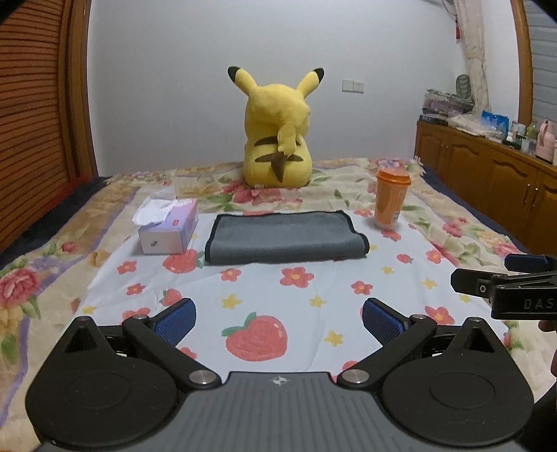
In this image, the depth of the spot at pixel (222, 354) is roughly 0.3 m.
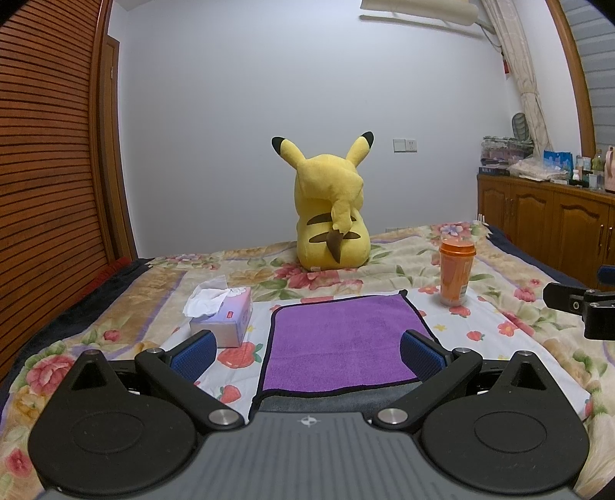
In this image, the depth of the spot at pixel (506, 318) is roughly 0.5 m.
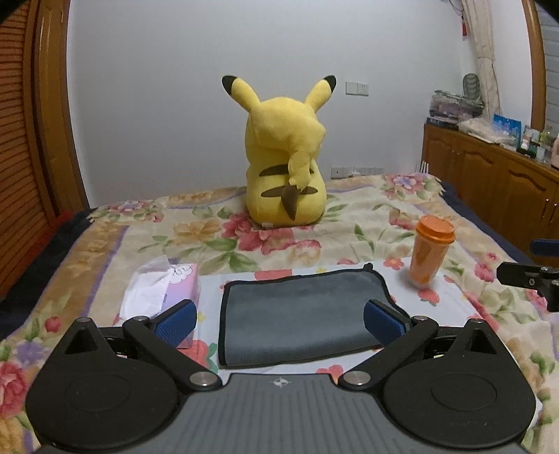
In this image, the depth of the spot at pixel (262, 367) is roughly 0.3 m.
